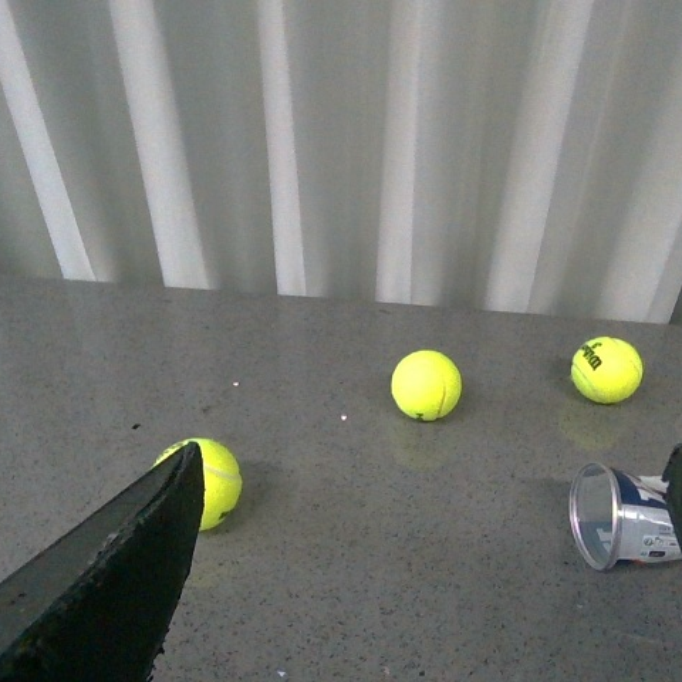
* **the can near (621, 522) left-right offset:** Right by 16 cm
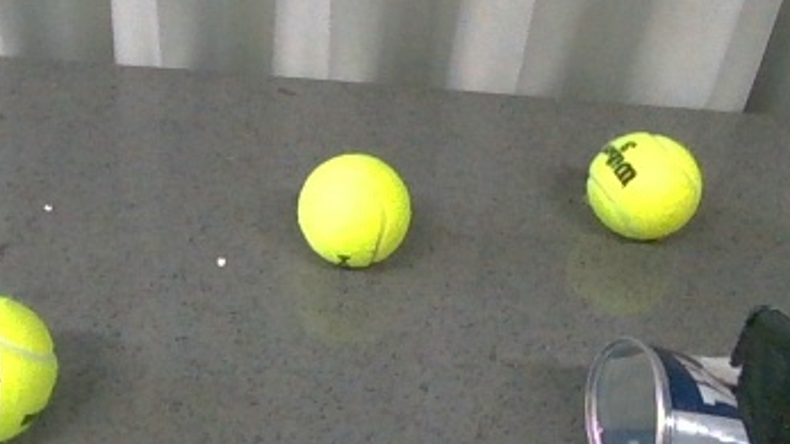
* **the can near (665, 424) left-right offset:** Right by 15 cm
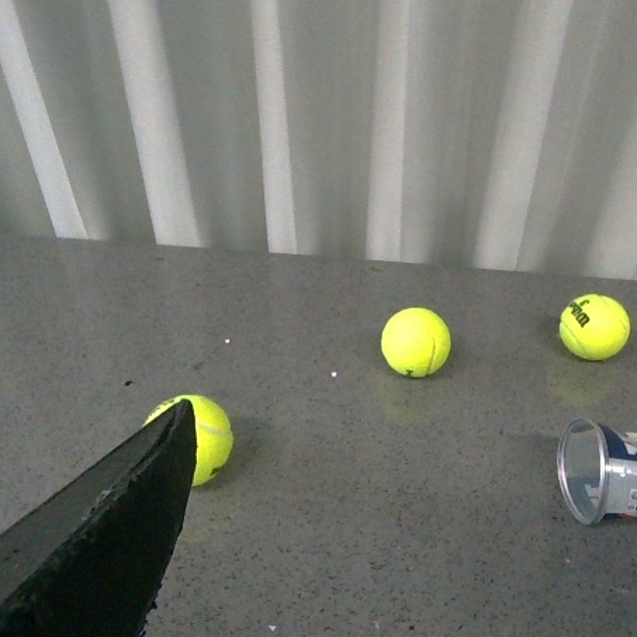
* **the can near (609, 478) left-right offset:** Right by 16 cm
